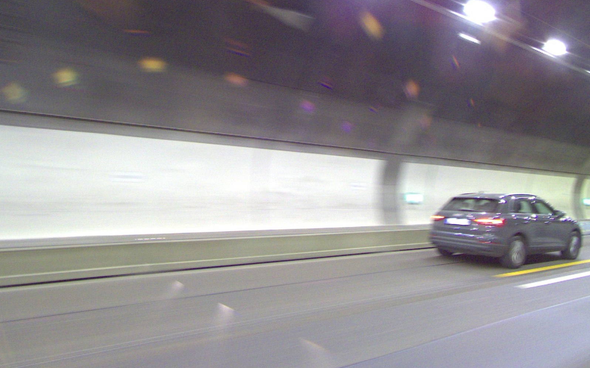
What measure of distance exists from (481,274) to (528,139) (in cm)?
1847

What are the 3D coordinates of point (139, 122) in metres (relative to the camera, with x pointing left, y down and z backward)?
(4.77, -1.80, -11.01)

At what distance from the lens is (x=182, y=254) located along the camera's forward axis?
665 cm

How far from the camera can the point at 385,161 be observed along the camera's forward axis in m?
17.2

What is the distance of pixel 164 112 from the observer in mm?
11232

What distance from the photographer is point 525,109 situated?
64.4ft

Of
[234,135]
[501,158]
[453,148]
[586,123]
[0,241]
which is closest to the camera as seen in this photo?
[0,241]

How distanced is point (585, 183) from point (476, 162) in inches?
573

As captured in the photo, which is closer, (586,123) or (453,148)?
(453,148)

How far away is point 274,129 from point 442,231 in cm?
790

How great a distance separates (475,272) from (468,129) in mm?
13417

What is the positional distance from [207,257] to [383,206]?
11.8 metres

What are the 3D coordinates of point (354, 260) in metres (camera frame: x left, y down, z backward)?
(-1.32, 1.66, -8.13)

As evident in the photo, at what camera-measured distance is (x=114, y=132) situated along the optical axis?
10.7 m

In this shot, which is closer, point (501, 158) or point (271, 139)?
point (271, 139)

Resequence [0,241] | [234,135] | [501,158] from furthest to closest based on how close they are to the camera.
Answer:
1. [501,158]
2. [234,135]
3. [0,241]

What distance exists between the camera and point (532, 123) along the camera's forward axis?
21.0m

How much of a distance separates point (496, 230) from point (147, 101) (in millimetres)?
9747

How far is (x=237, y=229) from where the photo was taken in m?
12.9

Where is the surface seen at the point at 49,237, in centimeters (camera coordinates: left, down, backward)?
(669, 141, -961)

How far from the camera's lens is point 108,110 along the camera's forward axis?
10.4 m

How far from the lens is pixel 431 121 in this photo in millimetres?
17093

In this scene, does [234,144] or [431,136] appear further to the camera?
[431,136]
